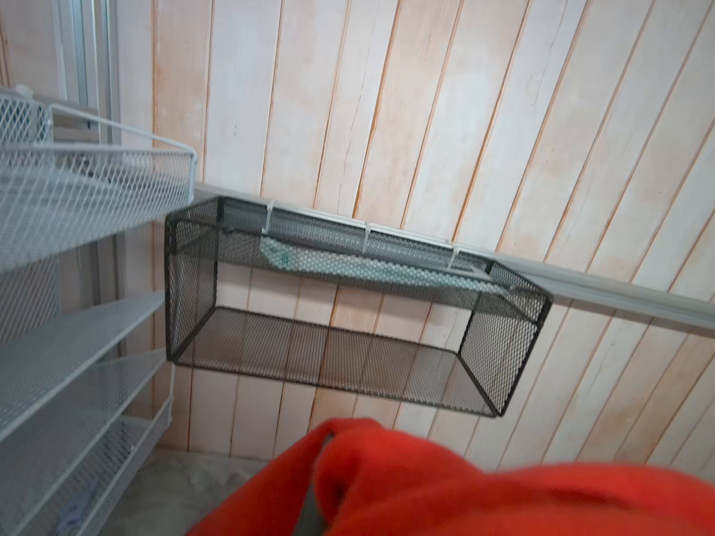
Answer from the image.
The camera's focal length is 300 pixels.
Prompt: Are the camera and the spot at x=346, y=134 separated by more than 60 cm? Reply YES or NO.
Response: NO.

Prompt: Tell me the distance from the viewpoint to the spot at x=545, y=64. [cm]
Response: Roughly 35.8 cm.

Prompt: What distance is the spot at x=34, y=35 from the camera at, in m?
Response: Roughly 0.253 m.

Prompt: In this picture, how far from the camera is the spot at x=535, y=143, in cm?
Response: Roughly 38.3 cm.

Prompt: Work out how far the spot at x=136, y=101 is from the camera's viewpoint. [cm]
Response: Roughly 32.5 cm.

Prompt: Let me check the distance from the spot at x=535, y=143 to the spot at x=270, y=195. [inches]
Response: Roughly 13.2 in.

